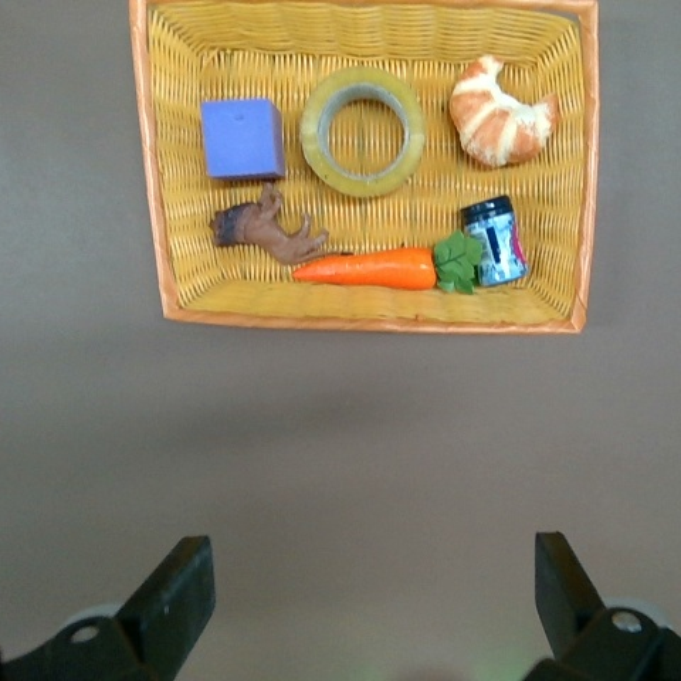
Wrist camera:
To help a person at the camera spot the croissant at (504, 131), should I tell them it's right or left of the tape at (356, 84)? Right
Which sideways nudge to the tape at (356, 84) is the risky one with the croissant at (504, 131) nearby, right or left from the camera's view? Right
